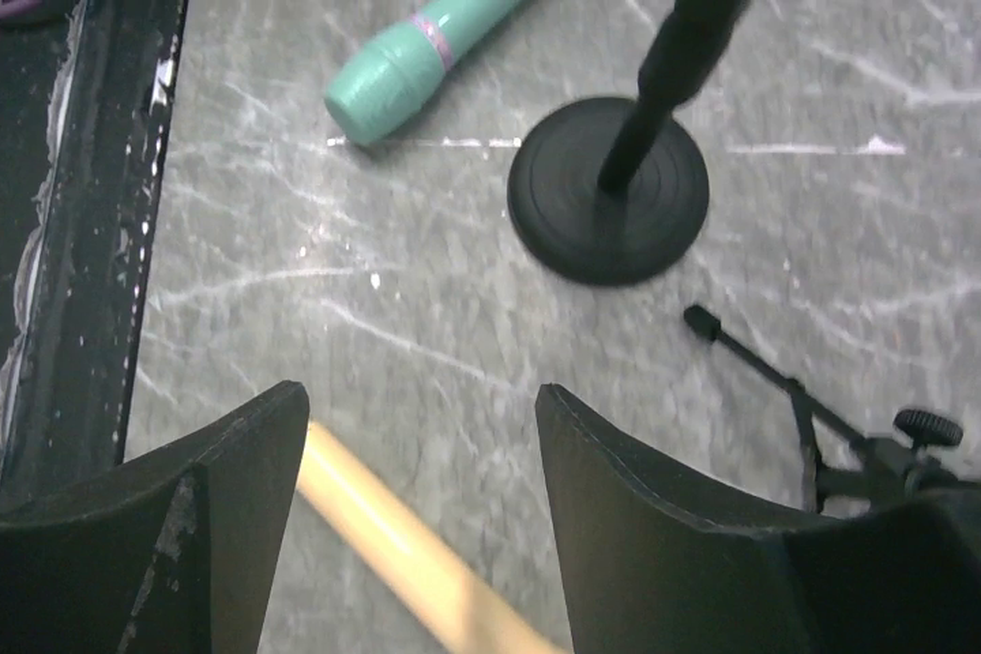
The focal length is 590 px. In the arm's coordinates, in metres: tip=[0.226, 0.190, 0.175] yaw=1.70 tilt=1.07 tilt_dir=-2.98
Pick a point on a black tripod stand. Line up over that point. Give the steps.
Black tripod stand: pixel (899, 473)
Where the gripper would land: (450, 423)
Offset right in the picture ~ 0.173 m
Offset up in the picture ~ -0.024 m
Picture right, in the arm's axes = (cos(yaw), sin(yaw)) = (cos(1.70), sin(1.70)) = (-0.129, 0.992)
Picture up, in the arm's axes = (-sin(yaw), cos(yaw)) = (-0.992, -0.129)
Move = offset right * picture right + offset up * picture up = 0.173 * (-0.129, 0.992) + (-0.024) * (-0.992, -0.129) = (0.001, 0.175) m
Goal = tip + move = (0.226, 0.190) + (0.001, 0.175) = (0.227, 0.365) m
Length of the move = sqrt(0.001**2 + 0.175**2) = 0.175 m
Already lined up (within 0.02 m)? 0.175 >= 0.02, so no
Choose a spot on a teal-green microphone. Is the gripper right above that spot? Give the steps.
Teal-green microphone: pixel (383, 87)
Where the gripper would land: (450, 423)
Offset right in the picture ~ -0.032 m
Offset up in the picture ~ 0.173 m
Picture right, in the arm's axes = (cos(yaw), sin(yaw)) = (cos(1.70), sin(1.70)) = (-0.129, 0.992)
Picture up, in the arm's axes = (-sin(yaw), cos(yaw)) = (-0.992, -0.129)
Move = offset right * picture right + offset up * picture up = -0.032 * (-0.129, 0.992) + 0.173 * (-0.992, -0.129) = (-0.167, -0.054) m
Goal = tip + move = (0.226, 0.190) + (-0.167, -0.054) = (0.059, 0.136) m
Length of the move = sqrt((-0.167)**2 + (-0.054)**2) = 0.176 m
Lined up (within 0.02 m)? 0.176 >= 0.02, so no
